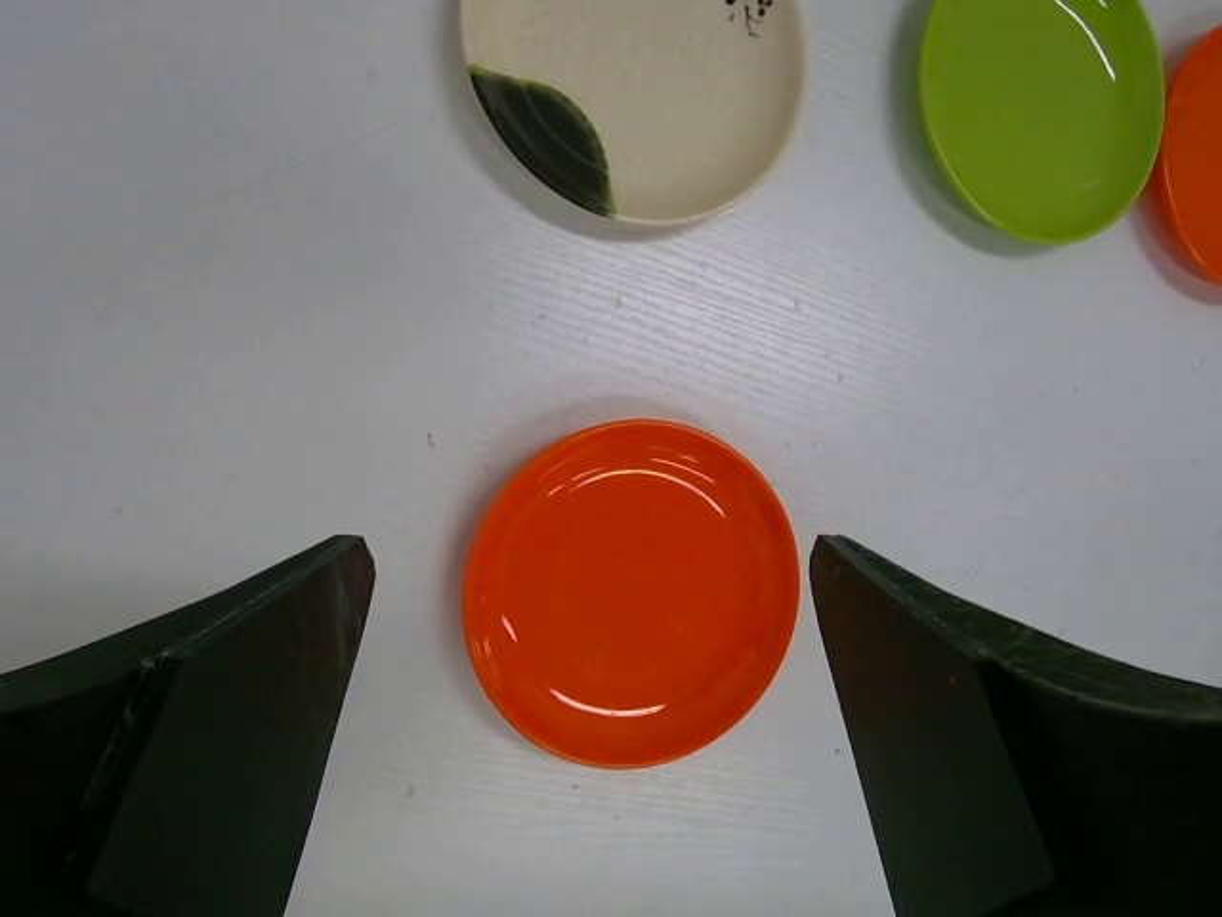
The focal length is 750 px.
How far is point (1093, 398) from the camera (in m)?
0.40
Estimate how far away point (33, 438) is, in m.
0.27
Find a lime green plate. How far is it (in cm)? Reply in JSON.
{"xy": [1041, 90], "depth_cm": 37.3}
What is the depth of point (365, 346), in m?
0.29
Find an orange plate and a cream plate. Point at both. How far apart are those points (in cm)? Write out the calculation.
Orange plate: pixel (631, 600), depth ≈ 32.5 cm
Cream plate: pixel (652, 109), depth ≈ 32.0 cm
Gap across the image ≈ 21.2 cm
Depth gap = 32.5 - 32.0 = 0.5 cm
Distance = √(gap across the image² + depth gap²) = √(21.2² + 0.5²) = 21.2 cm
